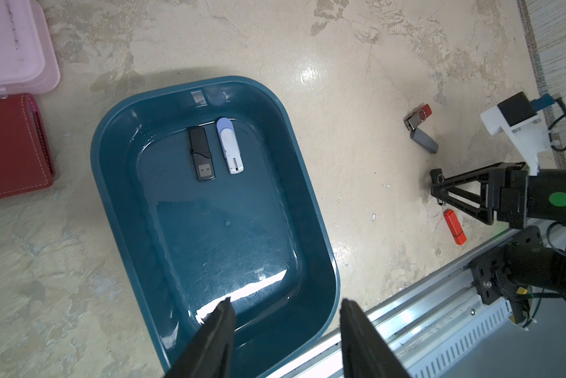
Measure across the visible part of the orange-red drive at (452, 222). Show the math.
Real span ≈ 6.0 cm
Opposite edges: (447, 210), (462, 244)
Span in pixels = √((462 − 447)² + (244 − 210)²) = 37 px
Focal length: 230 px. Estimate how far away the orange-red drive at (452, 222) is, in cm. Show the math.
Depth = focal length × real span ÷ span in pixels = 230 × 6.0 ÷ 37 = 37.3 cm
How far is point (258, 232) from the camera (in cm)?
26.8
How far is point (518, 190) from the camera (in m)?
0.269
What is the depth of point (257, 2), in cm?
29.5
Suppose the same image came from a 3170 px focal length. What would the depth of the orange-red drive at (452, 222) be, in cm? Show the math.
Depth = focal length × real span ÷ span in pixels = 3170 × 6.0 ÷ 37 = 514.1 cm
